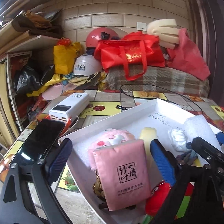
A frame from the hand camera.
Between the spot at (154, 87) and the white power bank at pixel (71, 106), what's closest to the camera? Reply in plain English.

That's the white power bank at pixel (71, 106).

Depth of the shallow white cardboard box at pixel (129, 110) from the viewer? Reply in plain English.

Maybe 9.7 inches.

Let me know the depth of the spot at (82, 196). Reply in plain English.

That's 4.4 inches.

